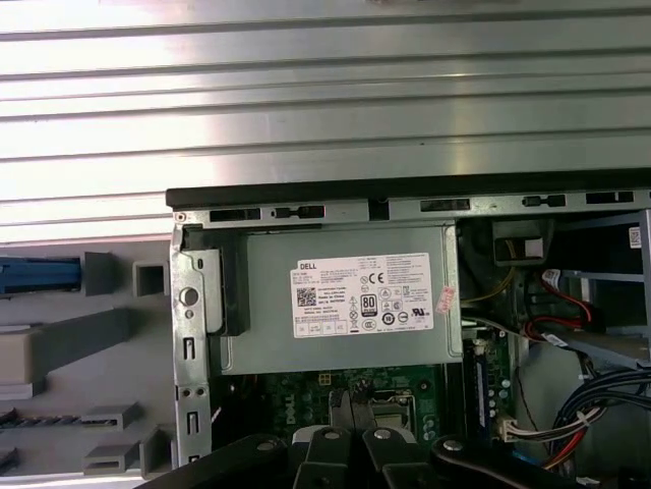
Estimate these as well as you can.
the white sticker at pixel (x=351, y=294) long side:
3 inches
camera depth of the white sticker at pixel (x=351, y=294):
9 inches
